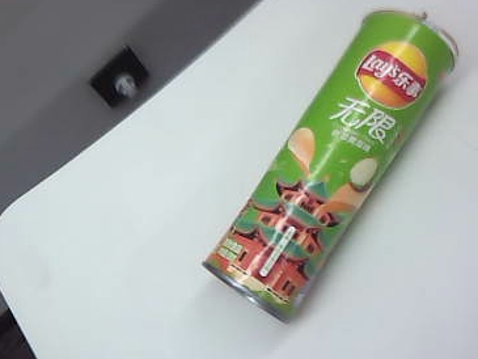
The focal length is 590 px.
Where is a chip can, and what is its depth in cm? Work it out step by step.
Pixel: (359, 119)
Edge pixels: (244, 295), (426, 19)
Apparent size = sqrt((426 - 244)**2 + (295 - 19)**2) = 331 px
Actual size ~ 20.5 cm
Distance = focal length * actual size / apparent size = 590 * 20.5 / 331 = 36.5 cm
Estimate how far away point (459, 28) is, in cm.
43.7
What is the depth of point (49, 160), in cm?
104.0
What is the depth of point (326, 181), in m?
0.363
